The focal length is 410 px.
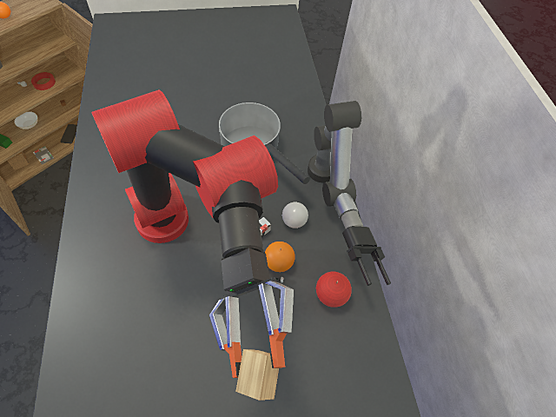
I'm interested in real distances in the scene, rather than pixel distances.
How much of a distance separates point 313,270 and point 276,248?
4.62 inches

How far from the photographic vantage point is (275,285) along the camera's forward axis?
0.535 m

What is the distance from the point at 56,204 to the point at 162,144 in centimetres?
174.6

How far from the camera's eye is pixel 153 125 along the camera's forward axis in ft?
2.000

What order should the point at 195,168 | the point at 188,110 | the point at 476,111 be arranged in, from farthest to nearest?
the point at 188,110
the point at 476,111
the point at 195,168

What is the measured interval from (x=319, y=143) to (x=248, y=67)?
52.5 centimetres

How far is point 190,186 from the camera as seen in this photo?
1.113m

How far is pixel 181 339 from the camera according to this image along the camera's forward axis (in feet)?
2.924

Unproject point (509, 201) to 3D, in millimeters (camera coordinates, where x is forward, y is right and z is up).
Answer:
(875, 485, 14)

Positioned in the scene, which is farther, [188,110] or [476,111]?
[188,110]

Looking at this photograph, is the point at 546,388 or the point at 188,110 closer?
the point at 546,388

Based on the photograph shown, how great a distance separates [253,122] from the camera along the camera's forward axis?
1.226 m

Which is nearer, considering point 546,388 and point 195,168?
point 195,168

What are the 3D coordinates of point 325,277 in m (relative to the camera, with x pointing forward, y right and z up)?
(0.923, 0.106, -0.156)

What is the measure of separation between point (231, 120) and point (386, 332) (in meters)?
0.708

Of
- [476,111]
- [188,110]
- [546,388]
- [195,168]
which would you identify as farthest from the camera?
[188,110]

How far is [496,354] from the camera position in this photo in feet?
3.169

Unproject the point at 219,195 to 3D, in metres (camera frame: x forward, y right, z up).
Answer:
(0.604, -0.088, 0.020)

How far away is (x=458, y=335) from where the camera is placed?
1120 mm

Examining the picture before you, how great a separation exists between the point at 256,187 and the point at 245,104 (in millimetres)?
603

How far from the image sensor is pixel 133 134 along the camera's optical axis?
1.970ft

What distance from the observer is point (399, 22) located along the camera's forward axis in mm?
1284

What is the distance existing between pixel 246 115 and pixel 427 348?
36.09 inches
